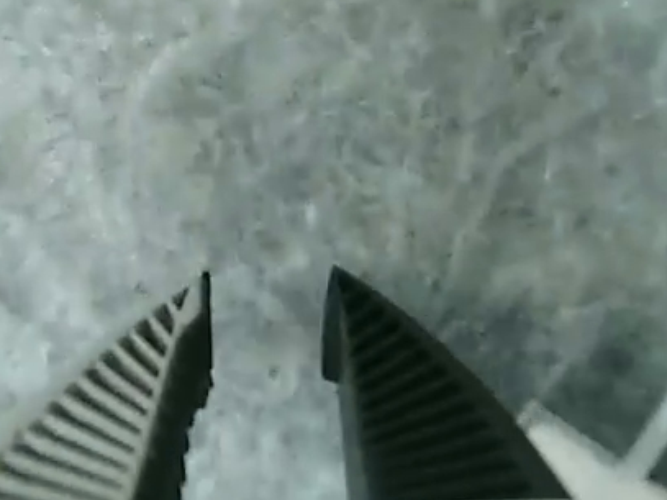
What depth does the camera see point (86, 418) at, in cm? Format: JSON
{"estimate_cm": 9.4}
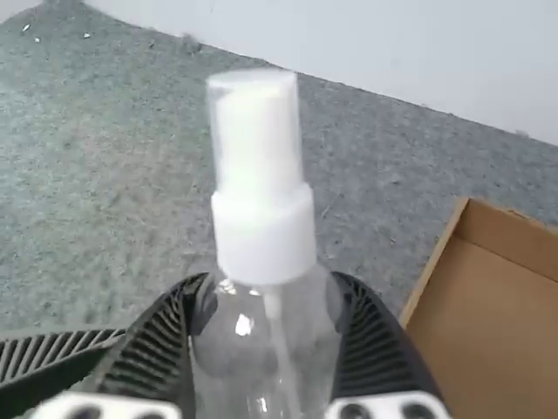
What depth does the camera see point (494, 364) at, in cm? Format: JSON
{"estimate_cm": 32.7}
